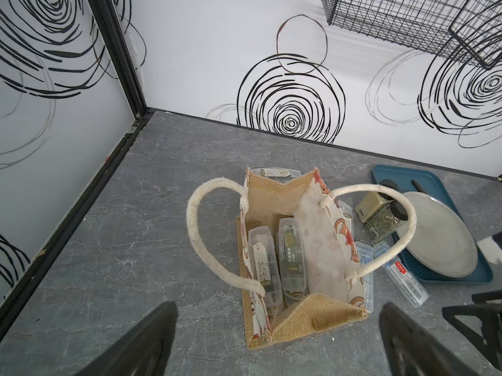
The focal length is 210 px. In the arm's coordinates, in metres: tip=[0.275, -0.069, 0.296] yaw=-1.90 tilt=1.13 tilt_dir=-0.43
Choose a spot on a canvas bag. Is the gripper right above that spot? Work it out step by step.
Canvas bag: at (331, 307)
Going straight down, the gripper lands at: (238, 345)
Error right in the picture: about 0.099 m
Error up in the picture: about 0.031 m
Picture right, in the arm's axes = (cos(yaw), sin(yaw)) = (cos(-1.90), sin(-1.90)) = (-0.323, -0.946)
Picture up, in the arm's axes = (-sin(yaw), cos(yaw)) = (0.946, -0.323)
Move = error right * picture right + error up * picture up = 0.099 * (-0.323, -0.946) + 0.031 * (0.946, -0.323) = (-0.003, -0.104) m
Goal = tip + move = (0.275, -0.069) + (-0.003, -0.104) = (0.272, -0.173) m
Length of the move = sqrt((-0.003)^2 + (-0.104)^2) = 0.104 m
Lined up (within 0.02 m)? 0.104 >= 0.02, so no
